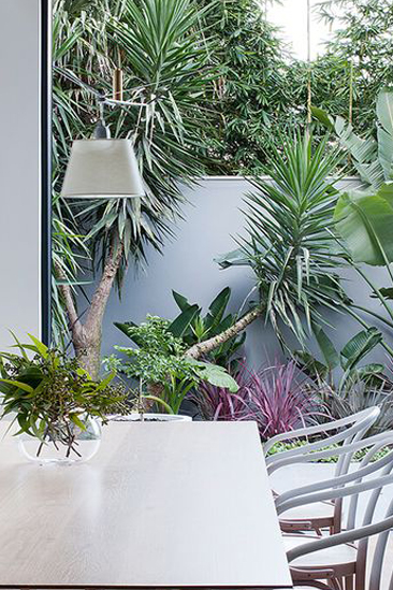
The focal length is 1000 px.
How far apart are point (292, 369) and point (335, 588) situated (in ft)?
11.7

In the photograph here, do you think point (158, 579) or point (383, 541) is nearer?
point (158, 579)

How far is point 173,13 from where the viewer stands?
266 inches

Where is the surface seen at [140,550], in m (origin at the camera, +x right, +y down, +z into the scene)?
(-0.11, 0.52, 2.05)

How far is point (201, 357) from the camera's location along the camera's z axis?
7.03 metres

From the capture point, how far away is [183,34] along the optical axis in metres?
7.10

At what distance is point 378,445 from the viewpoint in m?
3.19

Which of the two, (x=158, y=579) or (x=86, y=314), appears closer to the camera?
(x=158, y=579)

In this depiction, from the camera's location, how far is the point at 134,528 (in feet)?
7.30

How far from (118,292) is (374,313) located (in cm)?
184

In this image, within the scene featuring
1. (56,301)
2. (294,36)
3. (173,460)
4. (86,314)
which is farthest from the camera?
(294,36)

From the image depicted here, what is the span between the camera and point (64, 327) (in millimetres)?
6449

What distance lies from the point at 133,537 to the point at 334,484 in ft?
3.11

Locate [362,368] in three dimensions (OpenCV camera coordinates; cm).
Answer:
(117, 52, 707)

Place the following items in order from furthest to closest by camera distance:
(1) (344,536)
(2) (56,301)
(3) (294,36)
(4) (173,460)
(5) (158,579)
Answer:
(3) (294,36) > (2) (56,301) > (4) (173,460) > (1) (344,536) > (5) (158,579)

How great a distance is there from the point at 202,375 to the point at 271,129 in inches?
112

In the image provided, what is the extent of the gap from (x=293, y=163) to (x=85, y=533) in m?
4.90

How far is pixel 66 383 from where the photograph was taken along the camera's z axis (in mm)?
2835

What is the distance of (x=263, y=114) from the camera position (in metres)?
8.36

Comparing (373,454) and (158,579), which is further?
(373,454)

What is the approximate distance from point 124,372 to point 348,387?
1617mm

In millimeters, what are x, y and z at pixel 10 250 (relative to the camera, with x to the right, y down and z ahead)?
(-915, -217, 4938)

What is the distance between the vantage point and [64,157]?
23.3ft
